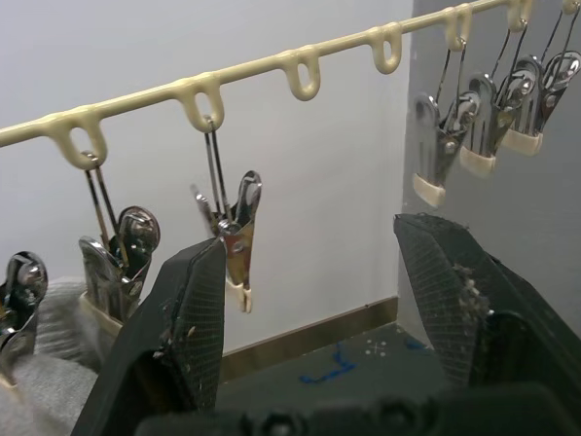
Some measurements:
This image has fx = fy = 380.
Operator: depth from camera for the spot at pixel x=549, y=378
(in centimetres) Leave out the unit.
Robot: 6.2
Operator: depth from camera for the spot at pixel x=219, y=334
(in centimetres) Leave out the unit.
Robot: 8.8
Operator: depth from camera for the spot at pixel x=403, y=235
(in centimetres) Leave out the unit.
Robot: 10.4
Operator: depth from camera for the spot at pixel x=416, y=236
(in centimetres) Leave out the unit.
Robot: 9.4
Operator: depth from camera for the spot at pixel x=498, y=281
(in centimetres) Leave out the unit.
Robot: 6.9
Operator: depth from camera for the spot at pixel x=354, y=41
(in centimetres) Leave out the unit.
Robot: 17.8
